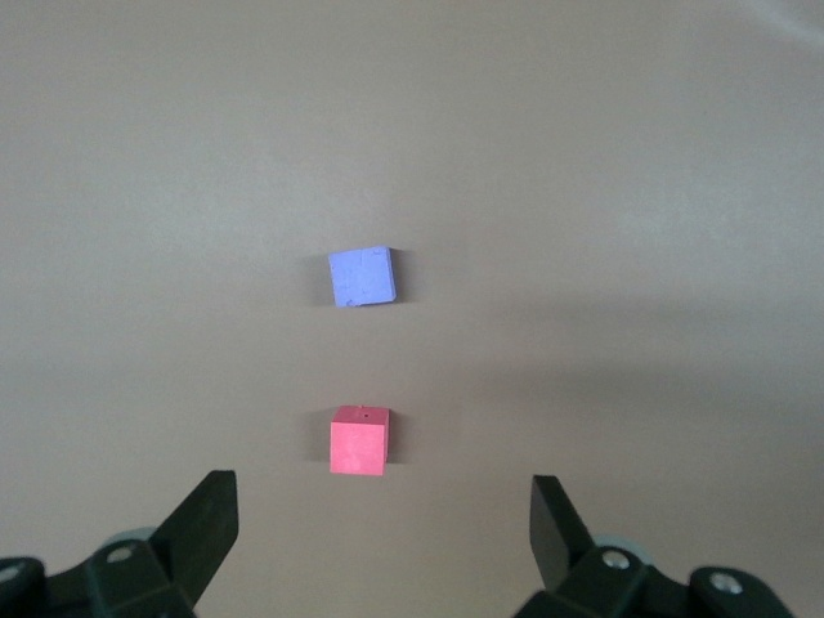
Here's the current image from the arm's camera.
[request] Taking the top-left corner as the origin, which would have the maximum y pixel coordinate, the pinkish-red cube at 358,442 or the purple-blue cube at 362,276?
[reply] the pinkish-red cube
[request] Which is safer from a crop that removes the top part of the photo, the purple-blue cube at 362,276 or the pinkish-red cube at 358,442?
[reply] the pinkish-red cube
[request] Would an arrow drawn from the gripper pointing toward the purple-blue cube at 362,276 aim to the left or right?
[reply] left
